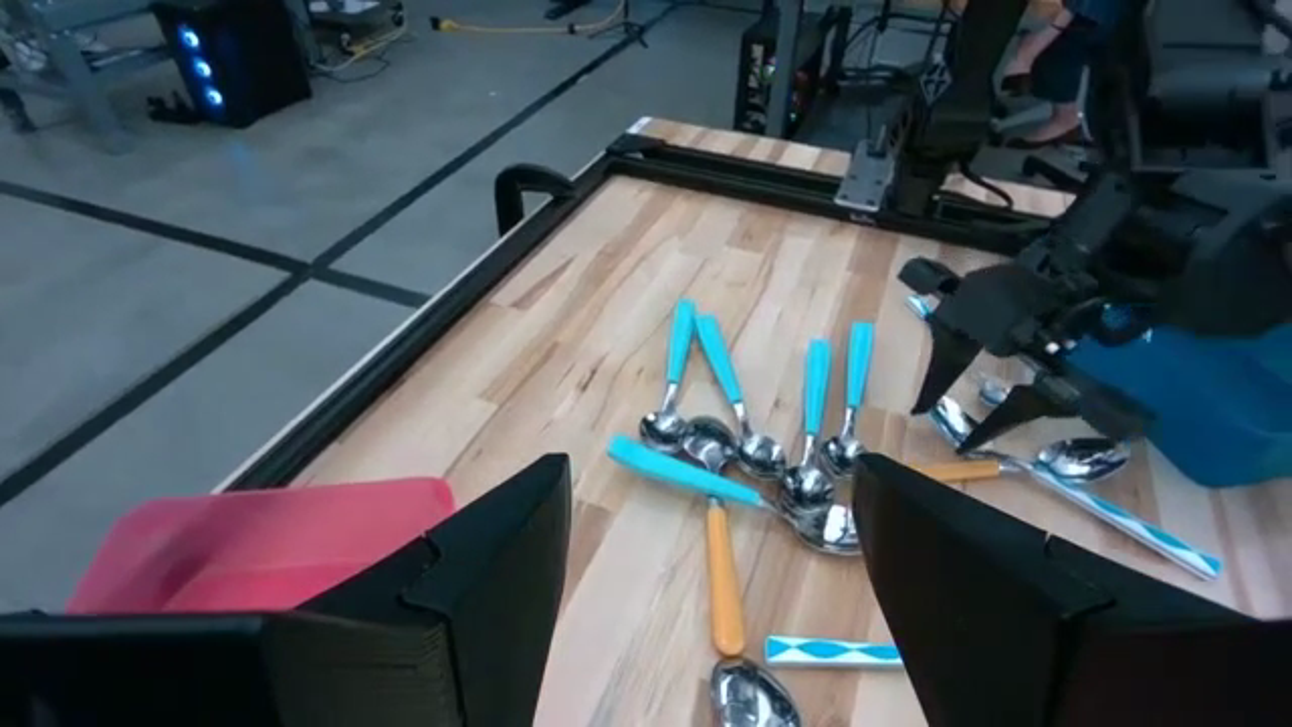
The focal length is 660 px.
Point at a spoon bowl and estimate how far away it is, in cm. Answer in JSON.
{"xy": [751, 697], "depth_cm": 35.4}
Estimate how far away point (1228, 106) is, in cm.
34.3
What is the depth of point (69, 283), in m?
2.06
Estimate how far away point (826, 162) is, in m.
0.85
